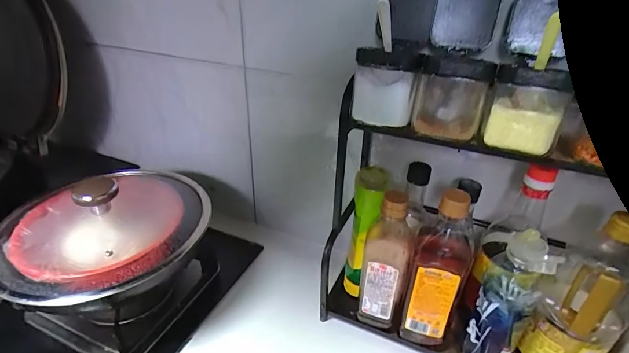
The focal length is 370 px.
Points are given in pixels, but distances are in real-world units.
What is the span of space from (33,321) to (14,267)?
152 millimetres

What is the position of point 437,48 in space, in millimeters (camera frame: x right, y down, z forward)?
(149, -155, 449)

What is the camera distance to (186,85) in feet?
2.551

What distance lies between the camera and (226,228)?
778 mm

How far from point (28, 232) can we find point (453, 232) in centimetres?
60.4

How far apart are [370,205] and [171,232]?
299 millimetres

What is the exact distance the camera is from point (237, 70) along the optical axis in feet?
2.230

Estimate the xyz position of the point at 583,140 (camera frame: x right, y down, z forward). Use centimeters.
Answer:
(27.2, -3.7, 37.4)

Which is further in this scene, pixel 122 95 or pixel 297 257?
pixel 122 95

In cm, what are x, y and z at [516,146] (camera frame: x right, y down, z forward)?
(21.1, -3.1, 38.6)

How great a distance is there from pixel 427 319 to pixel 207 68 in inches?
22.49

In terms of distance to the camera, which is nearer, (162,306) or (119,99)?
(162,306)

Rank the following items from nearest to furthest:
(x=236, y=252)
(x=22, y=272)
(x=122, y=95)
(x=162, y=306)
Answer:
(x=22, y=272) < (x=162, y=306) < (x=236, y=252) < (x=122, y=95)

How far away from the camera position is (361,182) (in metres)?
0.553

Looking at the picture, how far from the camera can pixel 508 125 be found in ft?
1.265

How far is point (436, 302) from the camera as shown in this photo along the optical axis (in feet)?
1.648

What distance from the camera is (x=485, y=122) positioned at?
40.1 cm

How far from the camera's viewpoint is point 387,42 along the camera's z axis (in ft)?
1.326

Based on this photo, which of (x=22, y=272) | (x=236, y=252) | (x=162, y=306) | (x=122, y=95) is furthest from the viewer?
(x=122, y=95)

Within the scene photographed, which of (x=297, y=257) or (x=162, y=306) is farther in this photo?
(x=297, y=257)

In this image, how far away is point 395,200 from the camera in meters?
0.470

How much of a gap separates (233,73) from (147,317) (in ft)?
1.488

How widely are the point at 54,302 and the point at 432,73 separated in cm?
51.4
